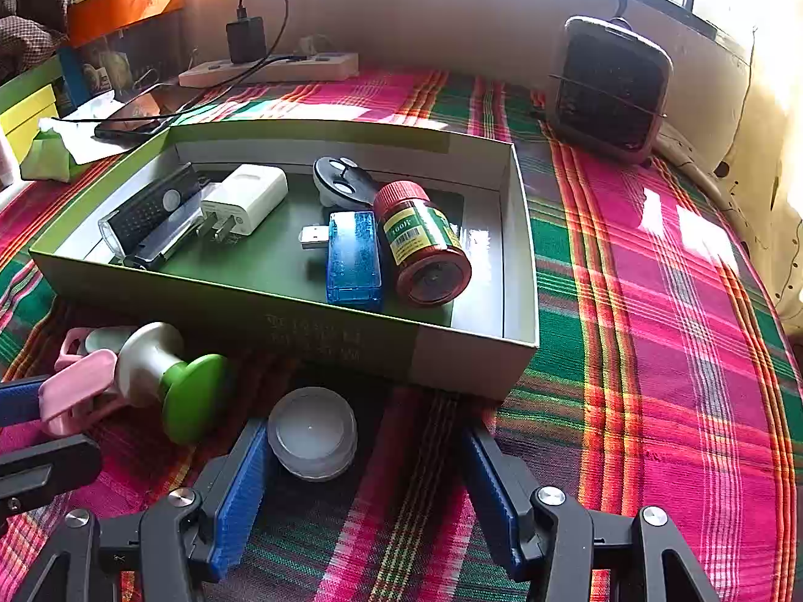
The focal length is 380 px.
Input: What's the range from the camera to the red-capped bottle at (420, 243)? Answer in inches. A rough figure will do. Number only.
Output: 5
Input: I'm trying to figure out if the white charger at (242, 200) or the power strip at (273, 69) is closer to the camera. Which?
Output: white charger
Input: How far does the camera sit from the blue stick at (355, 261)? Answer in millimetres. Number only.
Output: 155
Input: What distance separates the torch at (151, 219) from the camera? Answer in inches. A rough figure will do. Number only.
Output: 7
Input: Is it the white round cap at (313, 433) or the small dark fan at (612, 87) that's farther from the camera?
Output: small dark fan
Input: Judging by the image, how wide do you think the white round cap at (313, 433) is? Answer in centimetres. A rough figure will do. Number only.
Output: 3
